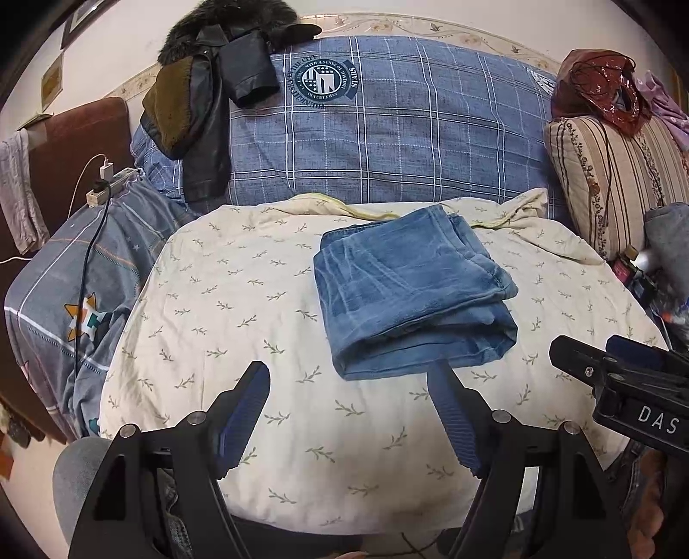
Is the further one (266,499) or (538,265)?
(538,265)

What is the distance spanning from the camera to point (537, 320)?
0.281 meters

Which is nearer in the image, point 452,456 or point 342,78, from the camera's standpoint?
point 452,456

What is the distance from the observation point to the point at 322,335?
28.7 centimetres

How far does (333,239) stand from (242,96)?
39.9 centimetres

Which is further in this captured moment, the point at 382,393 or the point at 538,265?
the point at 538,265

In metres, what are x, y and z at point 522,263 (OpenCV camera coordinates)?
(0.295, -0.047, 0.374)

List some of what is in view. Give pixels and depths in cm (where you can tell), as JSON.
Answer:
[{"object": "blue plaid pillow", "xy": [388, 129], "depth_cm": 48.5}, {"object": "dark fur-collared jacket", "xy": [203, 99], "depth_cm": 42.6}, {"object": "cream leaf-print quilt", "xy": [241, 301], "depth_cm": 33.0}, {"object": "striped cushion", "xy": [616, 172]}]

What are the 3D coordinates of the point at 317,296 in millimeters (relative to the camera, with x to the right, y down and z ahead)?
(-37, 6, 329)

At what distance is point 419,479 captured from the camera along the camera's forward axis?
0.181 meters

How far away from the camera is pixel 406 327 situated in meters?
0.253

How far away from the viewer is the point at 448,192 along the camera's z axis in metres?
0.518

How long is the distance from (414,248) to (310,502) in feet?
0.920

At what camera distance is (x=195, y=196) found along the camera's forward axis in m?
0.506

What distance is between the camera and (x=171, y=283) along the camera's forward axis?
1.215 feet

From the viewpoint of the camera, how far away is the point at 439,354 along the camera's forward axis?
0.841 ft

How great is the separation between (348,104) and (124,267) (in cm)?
56.1

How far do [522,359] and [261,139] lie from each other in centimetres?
61.6
